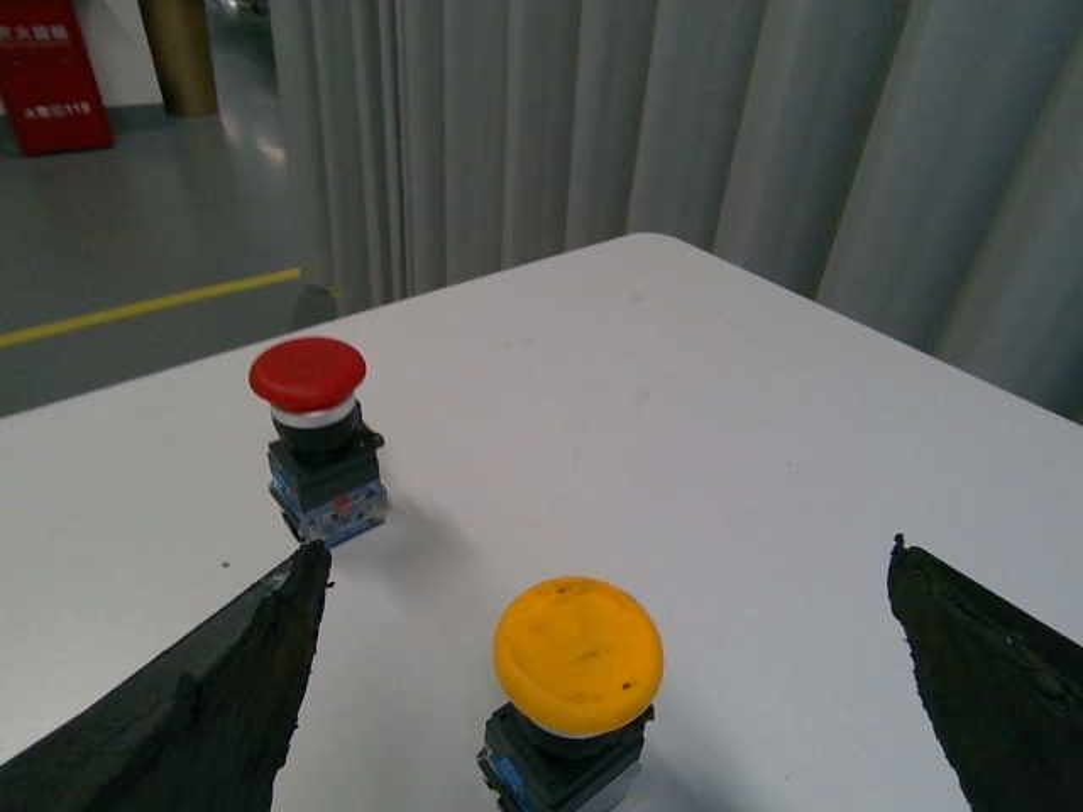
| the yellow button @ [577, 650] real width | 4 centimeters |
| lens-to-yellow button @ [577, 650] distance | 15 centimeters |
